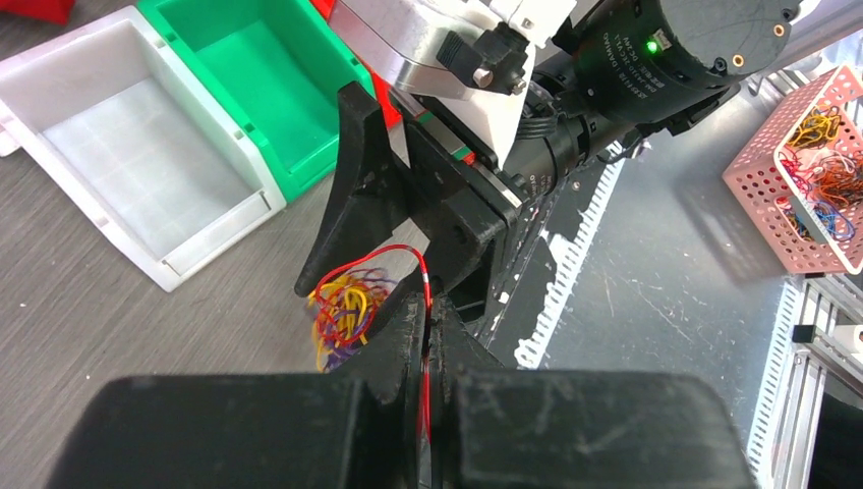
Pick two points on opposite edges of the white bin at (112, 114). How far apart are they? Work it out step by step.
Actual size ≈ 12.1 cm
Opposite edges: (70, 197), (200, 84)
Apparent size = √((200 − 70)² + (197 − 84)²) = 172 px
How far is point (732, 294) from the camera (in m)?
0.625
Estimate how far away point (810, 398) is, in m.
0.647
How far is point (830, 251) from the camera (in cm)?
59.9
